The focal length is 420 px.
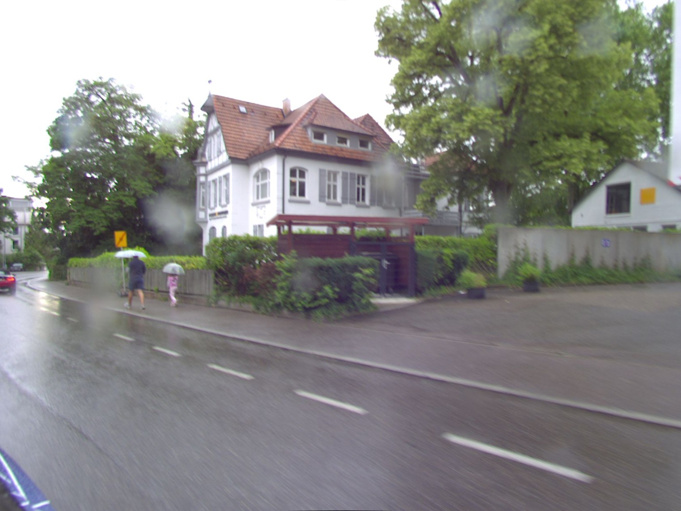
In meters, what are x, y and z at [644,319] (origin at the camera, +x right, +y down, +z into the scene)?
(5.77, 1.18, 8.02)

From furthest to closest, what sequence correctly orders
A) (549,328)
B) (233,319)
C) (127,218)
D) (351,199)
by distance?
(127,218) → (351,199) → (233,319) → (549,328)

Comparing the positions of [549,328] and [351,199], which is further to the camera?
[351,199]

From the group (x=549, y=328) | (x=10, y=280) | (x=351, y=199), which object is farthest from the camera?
(x=351, y=199)

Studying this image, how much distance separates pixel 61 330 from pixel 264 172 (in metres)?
18.7

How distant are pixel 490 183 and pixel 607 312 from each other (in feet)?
52.9

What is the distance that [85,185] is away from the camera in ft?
106

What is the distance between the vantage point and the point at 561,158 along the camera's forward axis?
19.3 metres

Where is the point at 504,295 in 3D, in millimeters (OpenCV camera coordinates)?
(4967, 1183, 12792)

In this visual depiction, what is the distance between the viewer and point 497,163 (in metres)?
21.1

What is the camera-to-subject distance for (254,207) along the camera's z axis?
2750 centimetres

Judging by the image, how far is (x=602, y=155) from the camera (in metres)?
19.7

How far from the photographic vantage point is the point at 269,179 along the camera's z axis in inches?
1027

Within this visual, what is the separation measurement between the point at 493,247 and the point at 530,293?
3038 millimetres

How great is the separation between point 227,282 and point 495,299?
7.97 meters

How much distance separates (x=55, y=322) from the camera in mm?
11099

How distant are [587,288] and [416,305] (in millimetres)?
7058

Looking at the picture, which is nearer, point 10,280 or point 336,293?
point 336,293

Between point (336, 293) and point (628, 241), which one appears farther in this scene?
point (628, 241)

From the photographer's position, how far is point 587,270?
657 inches

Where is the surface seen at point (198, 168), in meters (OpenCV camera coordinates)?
(-10.82, -6.45, 32.51)

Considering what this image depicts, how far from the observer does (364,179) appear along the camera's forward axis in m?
28.4

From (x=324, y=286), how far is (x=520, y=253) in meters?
9.69
